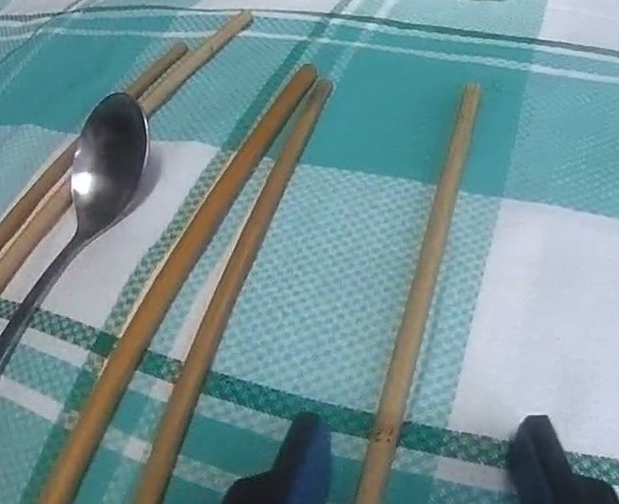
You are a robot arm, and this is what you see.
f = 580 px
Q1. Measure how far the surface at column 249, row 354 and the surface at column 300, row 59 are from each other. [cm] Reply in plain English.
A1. Roughly 12.9 cm.

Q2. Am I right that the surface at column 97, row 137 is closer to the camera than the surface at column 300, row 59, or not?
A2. Yes.

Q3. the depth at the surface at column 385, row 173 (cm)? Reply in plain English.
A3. About 17.7 cm from the camera.

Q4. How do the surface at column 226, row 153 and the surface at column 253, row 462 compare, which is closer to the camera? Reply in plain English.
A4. The surface at column 253, row 462, it seems.

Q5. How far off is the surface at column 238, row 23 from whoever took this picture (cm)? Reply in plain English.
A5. It's about 24.7 cm away.

